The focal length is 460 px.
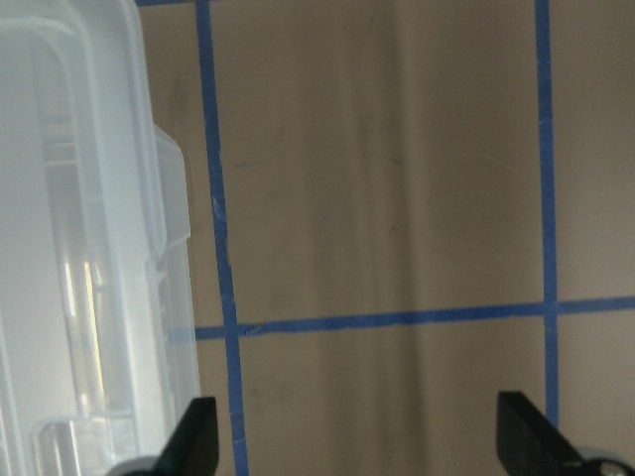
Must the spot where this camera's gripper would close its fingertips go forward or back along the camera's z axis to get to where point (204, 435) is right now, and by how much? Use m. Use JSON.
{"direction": "back", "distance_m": 0.030}

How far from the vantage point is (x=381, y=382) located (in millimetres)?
346

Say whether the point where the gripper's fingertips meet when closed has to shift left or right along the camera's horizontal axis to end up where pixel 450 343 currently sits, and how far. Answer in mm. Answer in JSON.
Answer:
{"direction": "right", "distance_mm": 86}

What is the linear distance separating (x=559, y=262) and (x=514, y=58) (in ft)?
0.492

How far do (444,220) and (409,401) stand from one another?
0.138 m

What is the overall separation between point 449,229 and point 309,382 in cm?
15.4

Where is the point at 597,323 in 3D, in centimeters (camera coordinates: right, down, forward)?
(20.7, 6.4, 34.2)

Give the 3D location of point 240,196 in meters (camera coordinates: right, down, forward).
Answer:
(-0.057, -0.030, 0.332)

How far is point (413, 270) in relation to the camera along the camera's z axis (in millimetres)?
338

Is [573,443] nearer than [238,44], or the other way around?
[238,44]

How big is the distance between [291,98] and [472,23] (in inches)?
5.38

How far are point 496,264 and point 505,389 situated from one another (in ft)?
0.313

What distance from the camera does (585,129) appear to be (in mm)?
328

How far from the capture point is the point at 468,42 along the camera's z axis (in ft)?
1.057

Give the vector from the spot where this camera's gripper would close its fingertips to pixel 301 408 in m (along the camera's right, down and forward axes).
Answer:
(-0.026, 0.070, 0.187)

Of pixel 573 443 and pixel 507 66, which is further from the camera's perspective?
pixel 573 443

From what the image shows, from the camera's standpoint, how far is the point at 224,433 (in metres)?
0.349

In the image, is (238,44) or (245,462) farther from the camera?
(245,462)

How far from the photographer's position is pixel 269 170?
33.0 centimetres

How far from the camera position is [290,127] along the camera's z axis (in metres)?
0.327

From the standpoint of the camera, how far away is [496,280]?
1.111 ft

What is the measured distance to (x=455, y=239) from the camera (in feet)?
1.101

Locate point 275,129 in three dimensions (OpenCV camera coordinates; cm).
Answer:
(-3.1, -7.7, 32.7)

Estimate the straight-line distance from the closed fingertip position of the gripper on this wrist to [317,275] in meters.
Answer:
0.181

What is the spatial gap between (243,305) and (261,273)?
0.091ft
